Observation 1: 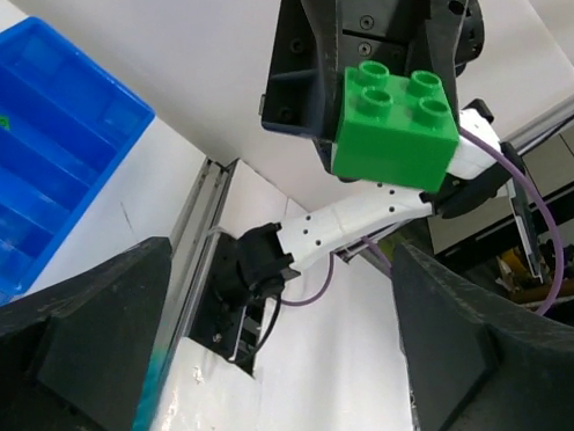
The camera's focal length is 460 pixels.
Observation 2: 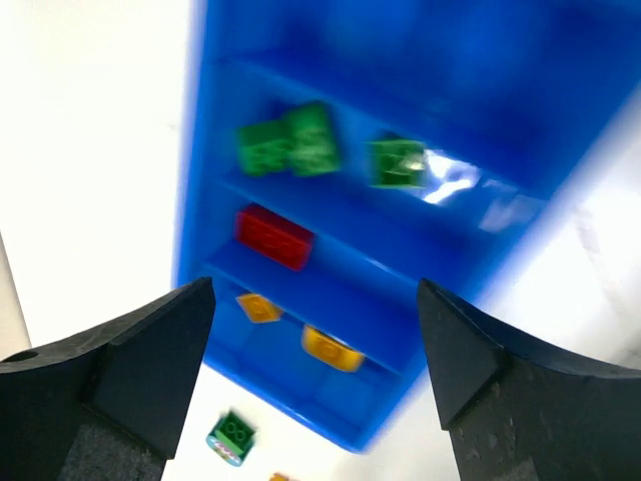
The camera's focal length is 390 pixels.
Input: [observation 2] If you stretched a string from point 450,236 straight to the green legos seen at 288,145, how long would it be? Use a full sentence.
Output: The distance of point 450,236 from the green legos seen at 288,145 is about 0.134 meters.
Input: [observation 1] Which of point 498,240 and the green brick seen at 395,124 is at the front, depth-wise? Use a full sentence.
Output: Of the green brick seen at 395,124 and point 498,240, the one nearer the lens is the green brick seen at 395,124.
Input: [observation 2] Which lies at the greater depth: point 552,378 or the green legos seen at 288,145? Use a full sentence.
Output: Between point 552,378 and the green legos seen at 288,145, the greater distance from the camera belongs to the green legos seen at 288,145.
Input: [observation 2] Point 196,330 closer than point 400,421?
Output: yes
